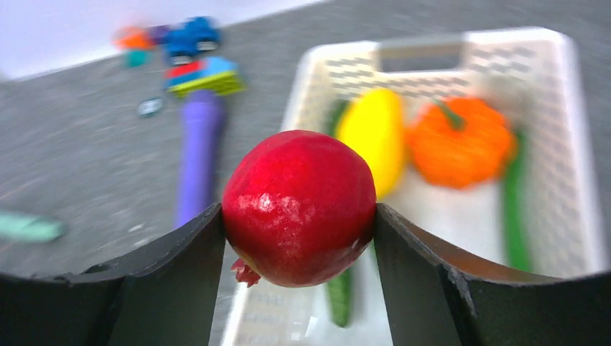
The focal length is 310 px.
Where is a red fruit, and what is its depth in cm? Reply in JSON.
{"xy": [299, 206], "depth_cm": 11.7}
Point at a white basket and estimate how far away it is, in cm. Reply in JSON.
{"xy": [562, 108], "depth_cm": 21.9}
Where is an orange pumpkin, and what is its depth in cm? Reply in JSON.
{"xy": [461, 140], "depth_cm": 24.6}
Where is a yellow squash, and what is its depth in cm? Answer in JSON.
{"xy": [374, 137], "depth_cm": 27.5}
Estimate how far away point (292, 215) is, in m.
0.117
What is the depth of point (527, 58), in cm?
25.2
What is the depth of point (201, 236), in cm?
10.7
